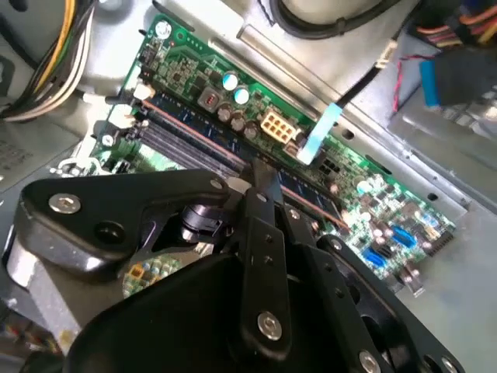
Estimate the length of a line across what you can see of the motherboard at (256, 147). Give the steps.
True span ≈ 24.6 cm
Edge pixels: (123, 87), (452, 235)
Span in pixels = √((452 - 123)² + (235 - 87)²) = 361 px
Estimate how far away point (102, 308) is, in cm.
6.3
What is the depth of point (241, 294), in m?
0.069
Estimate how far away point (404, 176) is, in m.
0.218
